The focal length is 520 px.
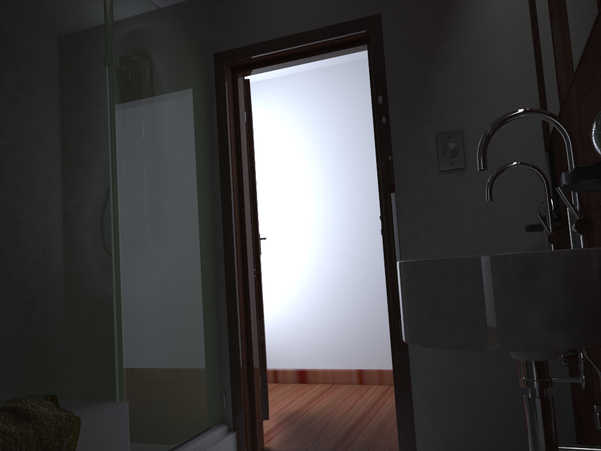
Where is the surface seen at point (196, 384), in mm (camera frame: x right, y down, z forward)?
(-462, 704, 2308)

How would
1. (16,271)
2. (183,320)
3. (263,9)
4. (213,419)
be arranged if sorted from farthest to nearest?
(263,9)
(213,419)
(183,320)
(16,271)

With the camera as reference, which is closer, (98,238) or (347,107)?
(98,238)

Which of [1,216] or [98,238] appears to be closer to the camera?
[98,238]

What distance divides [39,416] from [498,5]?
2259 millimetres

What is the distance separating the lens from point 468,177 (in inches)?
85.5

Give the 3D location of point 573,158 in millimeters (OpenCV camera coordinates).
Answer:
(544, -134, 1036)

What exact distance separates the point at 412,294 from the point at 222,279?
5.47 ft

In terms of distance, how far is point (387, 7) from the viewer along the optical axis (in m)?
2.34

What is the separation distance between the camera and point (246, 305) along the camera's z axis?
2589mm

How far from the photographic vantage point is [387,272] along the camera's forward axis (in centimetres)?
235

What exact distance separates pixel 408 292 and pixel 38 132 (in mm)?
1688

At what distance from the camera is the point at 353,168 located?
4.00 meters

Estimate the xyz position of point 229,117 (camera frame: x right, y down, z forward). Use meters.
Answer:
(-0.36, -0.55, 2.63)

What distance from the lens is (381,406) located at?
3230mm

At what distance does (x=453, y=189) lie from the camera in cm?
219

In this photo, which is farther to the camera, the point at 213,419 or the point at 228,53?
the point at 228,53

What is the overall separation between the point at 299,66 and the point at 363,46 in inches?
66.9

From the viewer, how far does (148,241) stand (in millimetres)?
2086

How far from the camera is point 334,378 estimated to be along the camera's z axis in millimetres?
3931

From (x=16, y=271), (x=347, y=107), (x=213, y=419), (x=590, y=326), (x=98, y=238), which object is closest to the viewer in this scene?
(x=590, y=326)

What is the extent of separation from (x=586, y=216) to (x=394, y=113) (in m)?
1.38

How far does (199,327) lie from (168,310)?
0.25 m
